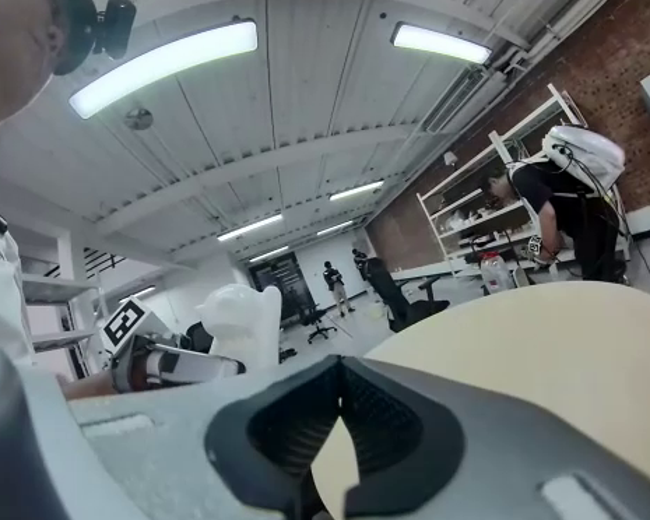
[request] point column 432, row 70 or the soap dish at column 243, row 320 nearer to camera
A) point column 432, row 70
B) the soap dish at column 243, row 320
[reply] B
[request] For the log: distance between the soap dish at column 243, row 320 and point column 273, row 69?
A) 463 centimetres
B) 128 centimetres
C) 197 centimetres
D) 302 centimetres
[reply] C
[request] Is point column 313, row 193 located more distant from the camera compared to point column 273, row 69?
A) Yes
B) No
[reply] A
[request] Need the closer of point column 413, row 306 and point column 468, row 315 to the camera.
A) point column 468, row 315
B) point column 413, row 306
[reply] A
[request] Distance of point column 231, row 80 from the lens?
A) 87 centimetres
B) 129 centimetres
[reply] B
